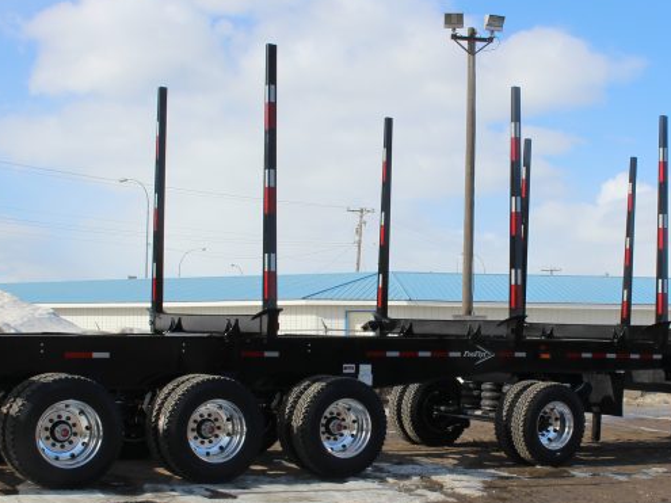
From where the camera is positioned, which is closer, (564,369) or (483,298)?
(564,369)

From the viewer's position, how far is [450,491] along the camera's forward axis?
36.7 feet

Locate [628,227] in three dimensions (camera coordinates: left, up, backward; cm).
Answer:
(-421, 36, -1679)

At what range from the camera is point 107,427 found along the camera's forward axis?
1083cm

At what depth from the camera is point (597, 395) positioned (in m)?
14.5

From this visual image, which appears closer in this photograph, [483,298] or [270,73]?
[270,73]

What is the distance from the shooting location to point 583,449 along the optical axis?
15523mm

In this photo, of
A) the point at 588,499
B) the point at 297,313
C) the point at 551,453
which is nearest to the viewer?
the point at 588,499

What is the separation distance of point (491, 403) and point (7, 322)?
13.9m

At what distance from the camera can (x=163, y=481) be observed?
1139 cm

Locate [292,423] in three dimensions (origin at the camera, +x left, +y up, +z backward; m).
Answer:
(0.43, -1.72, -11.77)

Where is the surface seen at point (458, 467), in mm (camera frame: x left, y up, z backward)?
(-1387, -2430, -13141)

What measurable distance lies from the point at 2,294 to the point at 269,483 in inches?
727

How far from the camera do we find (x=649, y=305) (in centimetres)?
3903

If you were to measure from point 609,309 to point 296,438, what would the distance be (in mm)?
32731

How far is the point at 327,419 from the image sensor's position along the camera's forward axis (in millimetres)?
11925

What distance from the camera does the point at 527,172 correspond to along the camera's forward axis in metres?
16.9

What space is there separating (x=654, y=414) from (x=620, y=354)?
9.88m

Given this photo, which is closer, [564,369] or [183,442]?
[183,442]

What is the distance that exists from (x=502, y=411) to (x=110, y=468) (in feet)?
14.9

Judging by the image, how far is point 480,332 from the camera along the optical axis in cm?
1405

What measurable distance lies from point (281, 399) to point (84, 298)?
44467mm

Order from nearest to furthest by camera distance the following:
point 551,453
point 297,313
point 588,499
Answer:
point 588,499 → point 551,453 → point 297,313
